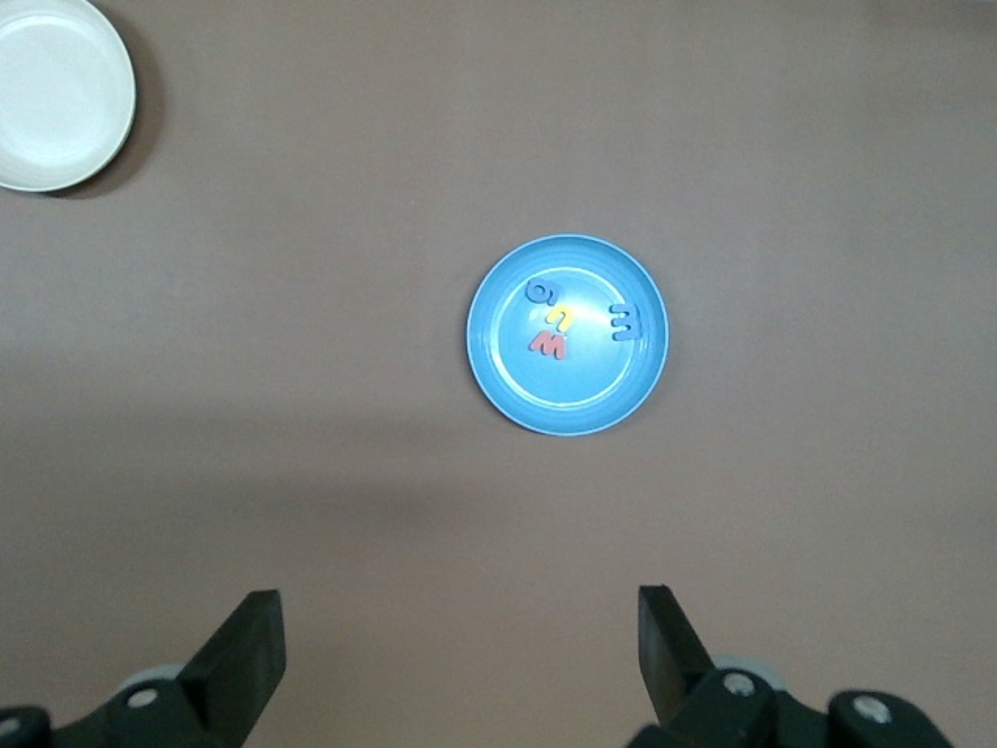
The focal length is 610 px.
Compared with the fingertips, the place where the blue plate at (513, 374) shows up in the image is higher.
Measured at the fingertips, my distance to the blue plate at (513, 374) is 45 centimeters.
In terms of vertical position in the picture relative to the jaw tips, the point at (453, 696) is further down.
